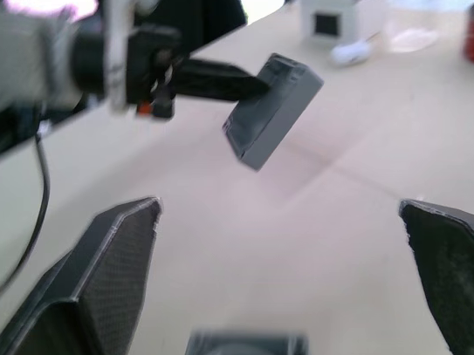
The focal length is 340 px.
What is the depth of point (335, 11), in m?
0.532
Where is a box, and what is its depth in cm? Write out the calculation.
Position in the image: (340, 16)
Endpoints: (301, 17), (385, 17)
Span in pixels = 385 - 301 = 84 px
Actual span ≈ 13.8 cm
Depth = focal length · actual span / span in pixels = 340 · 13.8 / 84 = 55.9 cm
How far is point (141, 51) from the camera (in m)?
0.238
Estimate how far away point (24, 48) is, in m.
0.222
